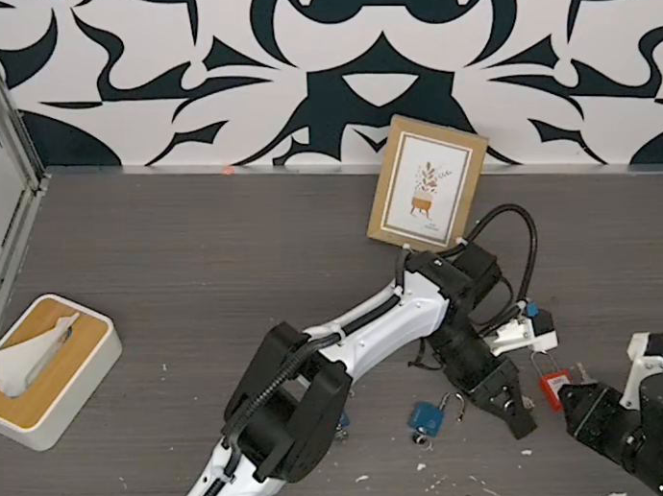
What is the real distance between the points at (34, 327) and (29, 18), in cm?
44.9
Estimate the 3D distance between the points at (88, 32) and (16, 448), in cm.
59.5
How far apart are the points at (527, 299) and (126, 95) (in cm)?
70.6
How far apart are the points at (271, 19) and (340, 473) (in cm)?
64.7
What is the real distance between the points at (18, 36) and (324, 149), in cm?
50.3
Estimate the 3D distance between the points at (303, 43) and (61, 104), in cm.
40.6
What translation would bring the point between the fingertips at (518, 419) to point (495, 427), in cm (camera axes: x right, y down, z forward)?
-3.0, 1.0, 0.0
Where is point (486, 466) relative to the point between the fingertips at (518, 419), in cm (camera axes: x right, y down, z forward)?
-4.5, 5.4, -2.2
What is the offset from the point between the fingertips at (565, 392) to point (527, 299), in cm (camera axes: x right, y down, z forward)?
-3.0, -10.7, 5.8
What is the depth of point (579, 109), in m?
1.206
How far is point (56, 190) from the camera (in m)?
1.238
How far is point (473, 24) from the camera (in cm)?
107.8
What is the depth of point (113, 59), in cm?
112.2
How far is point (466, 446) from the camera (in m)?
0.935
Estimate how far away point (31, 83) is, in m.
1.149
